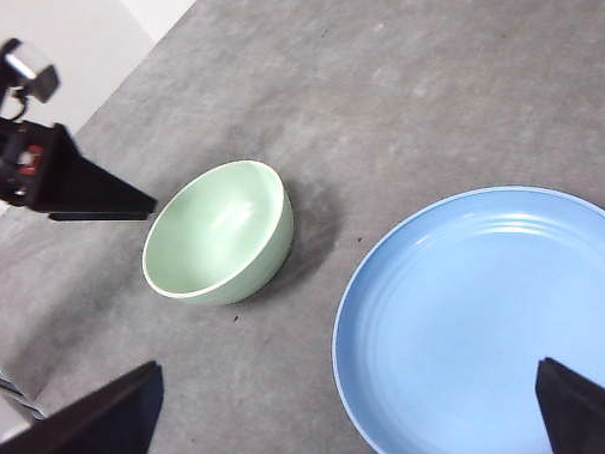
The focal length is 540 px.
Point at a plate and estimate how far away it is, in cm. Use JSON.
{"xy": [503, 336], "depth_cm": 34.1}
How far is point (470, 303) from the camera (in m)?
0.362
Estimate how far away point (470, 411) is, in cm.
32.3
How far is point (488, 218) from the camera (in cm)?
38.5
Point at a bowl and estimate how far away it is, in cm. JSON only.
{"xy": [217, 231], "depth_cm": 51.1}
